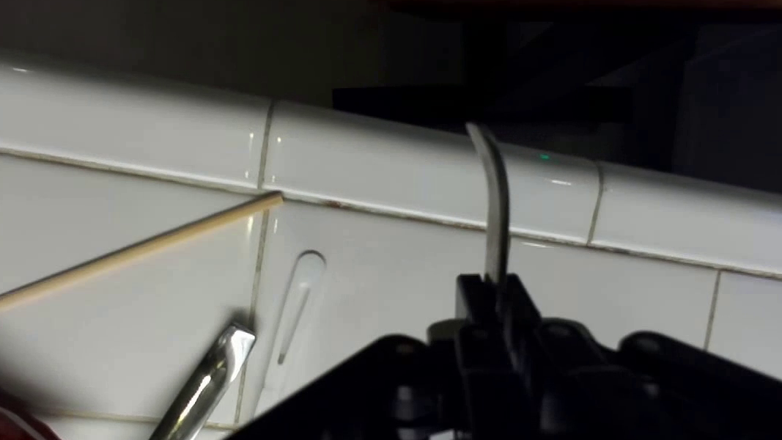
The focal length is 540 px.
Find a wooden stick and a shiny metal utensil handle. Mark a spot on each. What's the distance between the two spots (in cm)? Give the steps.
Wooden stick: at (199, 227), depth ~ 23.1 cm
Shiny metal utensil handle: at (218, 368), depth ~ 23.4 cm
Offset across the image ~ 6.2 cm
Depth offset = 23.4 - 23.1 = 0.3 cm
Straight-line distance = sqrt(offset across the image**2 + depth offset**2) = sqrt(6.2**2 + 0.3**2) = 6.2 cm
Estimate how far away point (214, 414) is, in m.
0.237
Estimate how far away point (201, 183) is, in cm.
22.9
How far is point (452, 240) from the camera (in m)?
0.245
